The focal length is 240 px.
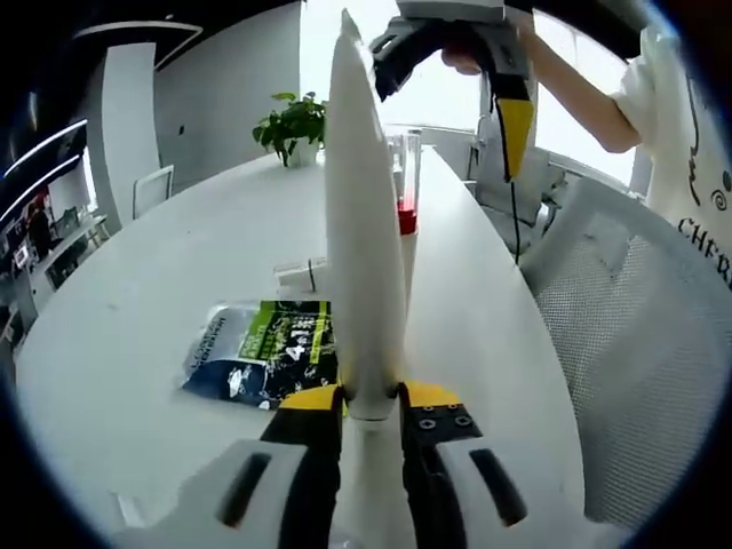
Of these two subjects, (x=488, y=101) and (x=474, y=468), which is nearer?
(x=474, y=468)

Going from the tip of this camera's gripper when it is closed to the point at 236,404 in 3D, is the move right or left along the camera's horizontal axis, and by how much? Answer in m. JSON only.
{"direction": "left", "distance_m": 0.102}

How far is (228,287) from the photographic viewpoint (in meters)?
0.263

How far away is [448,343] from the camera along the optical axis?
0.656 ft

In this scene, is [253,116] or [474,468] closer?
[474,468]

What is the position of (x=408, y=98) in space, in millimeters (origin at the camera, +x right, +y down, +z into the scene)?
(367, -1682, 1857)

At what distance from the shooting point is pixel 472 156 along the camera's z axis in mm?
1967

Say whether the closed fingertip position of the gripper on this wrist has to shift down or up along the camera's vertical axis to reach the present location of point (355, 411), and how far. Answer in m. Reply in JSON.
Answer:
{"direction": "down", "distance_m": 0.018}

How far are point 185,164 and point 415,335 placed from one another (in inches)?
137.47

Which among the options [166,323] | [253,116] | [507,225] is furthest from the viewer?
[253,116]

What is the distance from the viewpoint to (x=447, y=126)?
1962mm

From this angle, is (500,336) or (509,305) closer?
(500,336)

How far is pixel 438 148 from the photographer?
2040mm

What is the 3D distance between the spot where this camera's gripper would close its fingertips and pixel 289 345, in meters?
0.098

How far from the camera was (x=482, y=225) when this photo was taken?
0.401 metres

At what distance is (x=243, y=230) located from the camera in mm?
399

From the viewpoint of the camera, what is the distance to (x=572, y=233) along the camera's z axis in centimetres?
20.9

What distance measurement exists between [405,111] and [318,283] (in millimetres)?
2345

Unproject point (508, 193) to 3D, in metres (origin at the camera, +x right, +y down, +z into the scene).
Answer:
(0.919, -0.536, 1.362)

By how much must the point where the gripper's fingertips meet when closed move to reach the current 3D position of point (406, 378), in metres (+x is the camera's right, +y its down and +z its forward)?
(0.030, 0.030, 0.050)

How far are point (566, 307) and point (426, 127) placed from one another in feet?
7.502

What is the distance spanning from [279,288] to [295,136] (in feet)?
2.529

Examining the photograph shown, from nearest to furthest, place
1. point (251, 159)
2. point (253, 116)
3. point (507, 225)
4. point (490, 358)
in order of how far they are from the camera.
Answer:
point (490, 358)
point (507, 225)
point (253, 116)
point (251, 159)

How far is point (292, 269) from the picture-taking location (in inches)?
9.67

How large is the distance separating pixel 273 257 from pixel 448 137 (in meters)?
2.265

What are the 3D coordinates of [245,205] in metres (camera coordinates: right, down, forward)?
(-0.310, -0.170, 0.523)
